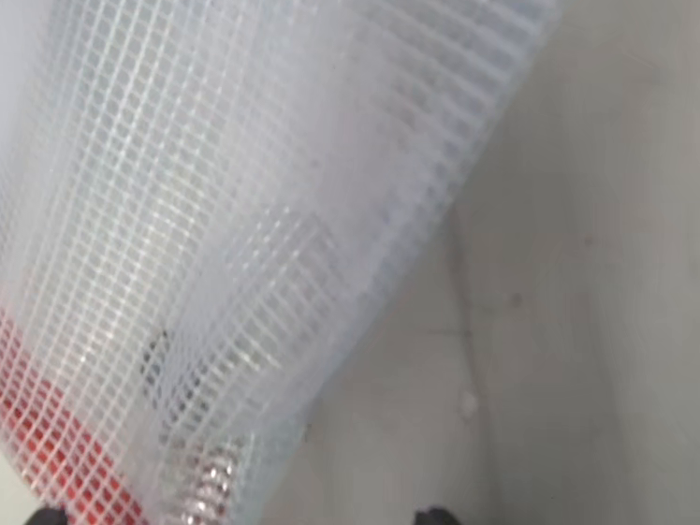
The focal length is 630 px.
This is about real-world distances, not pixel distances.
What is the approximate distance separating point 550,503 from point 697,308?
0.117 feet

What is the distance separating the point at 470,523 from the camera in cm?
11.1

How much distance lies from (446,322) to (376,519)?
0.131ft

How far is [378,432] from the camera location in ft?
0.385

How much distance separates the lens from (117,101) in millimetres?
104

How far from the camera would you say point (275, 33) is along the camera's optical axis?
0.088 m

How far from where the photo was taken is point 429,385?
10.9 cm

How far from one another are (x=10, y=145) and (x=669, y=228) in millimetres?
123

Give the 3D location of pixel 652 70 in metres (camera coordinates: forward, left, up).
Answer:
(0.079, -0.035, 0.022)

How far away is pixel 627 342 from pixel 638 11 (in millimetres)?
40

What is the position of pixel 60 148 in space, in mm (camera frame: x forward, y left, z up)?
(113, 57, 21)

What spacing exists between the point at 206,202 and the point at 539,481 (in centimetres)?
6.4

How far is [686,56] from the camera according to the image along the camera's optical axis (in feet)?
0.255

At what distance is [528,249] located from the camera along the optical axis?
3.71 inches

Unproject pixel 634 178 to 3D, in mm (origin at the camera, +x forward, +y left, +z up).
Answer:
(84, -34, 10)

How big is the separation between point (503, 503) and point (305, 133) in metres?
0.062

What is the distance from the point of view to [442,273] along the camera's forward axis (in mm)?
103

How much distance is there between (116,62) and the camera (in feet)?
0.336
